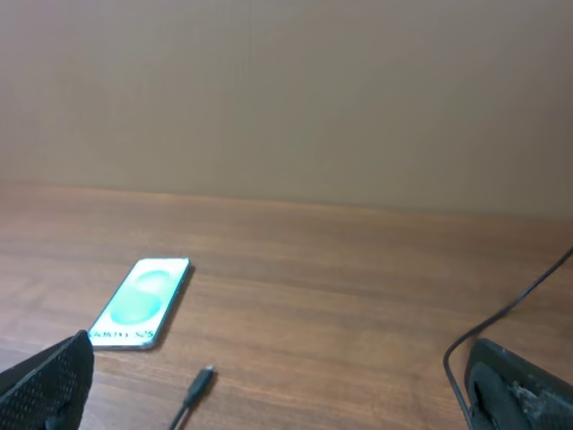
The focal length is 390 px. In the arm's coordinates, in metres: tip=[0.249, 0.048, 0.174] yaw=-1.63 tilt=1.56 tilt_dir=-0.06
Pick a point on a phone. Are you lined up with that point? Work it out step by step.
Phone: pixel (125, 327)
Spot straight below the gripper: below the image
Gap right in the image ≈ -0.153 m
Gap up in the image ≈ 0.216 m
Image right, in the arm's axes = (cos(yaw), sin(yaw)) = (cos(-1.63), sin(-1.63)) = (-0.059, -0.998)
Image up, in the arm's axes = (-sin(yaw), cos(yaw)) = (0.998, -0.059)
Move = gap right * image right + gap up * image up = -0.153 * (-0.059, -0.998) + 0.216 * (0.998, -0.059) = (0.225, 0.140) m
Target = tip + move = (0.249, 0.048) + (0.225, 0.140) = (0.474, 0.188) m
Distance to move = sqrt(0.225^2 + 0.140^2) = 0.265 m
Lined up (within 0.02 m)? 0.265 >= 0.02, so no
